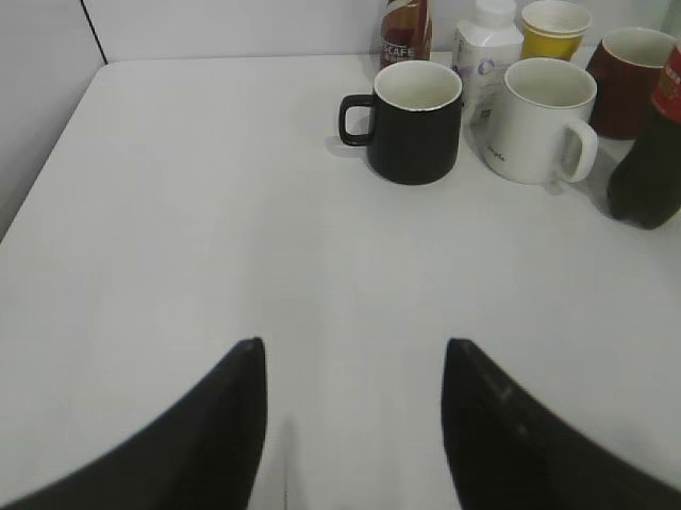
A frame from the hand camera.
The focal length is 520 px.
Relative to the camera, the spot at pixel (x=213, y=107) sits at a depth of 60.0 cm.
The depth of the spot at pixel (x=381, y=238) is 45.7 cm.
The real-world distance between the spot at pixel (x=256, y=308) and the spot at pixel (x=464, y=369) is approximately 32.3 cm.
Between the black cup at pixel (x=412, y=121) and the spot at pixel (x=213, y=107), the distance is 25.8 cm.
The camera sees the spot at pixel (x=404, y=447) at a depth of 33.4 cm.
